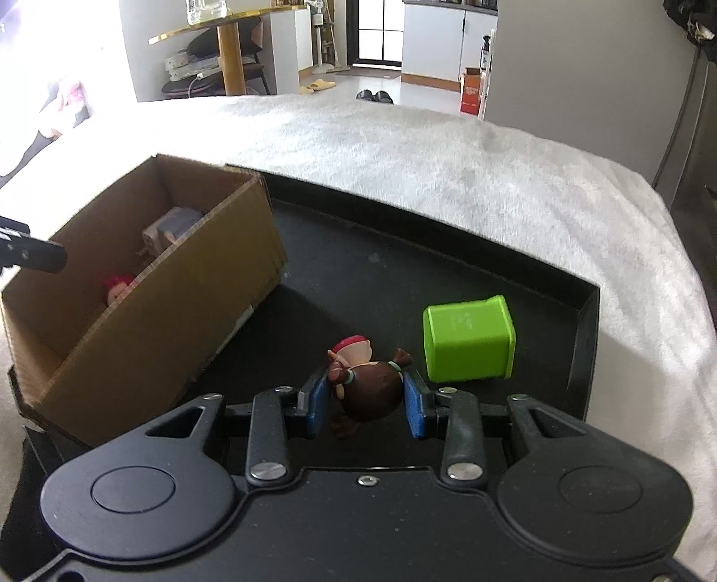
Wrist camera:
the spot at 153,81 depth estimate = 49 inches
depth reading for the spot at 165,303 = 6 inches
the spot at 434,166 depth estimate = 18 inches
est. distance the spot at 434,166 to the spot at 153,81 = 70 inches
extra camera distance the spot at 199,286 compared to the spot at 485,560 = 6 inches
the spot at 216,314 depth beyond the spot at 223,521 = 6 inches
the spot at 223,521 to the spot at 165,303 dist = 6 inches
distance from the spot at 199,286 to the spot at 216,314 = 1 inch
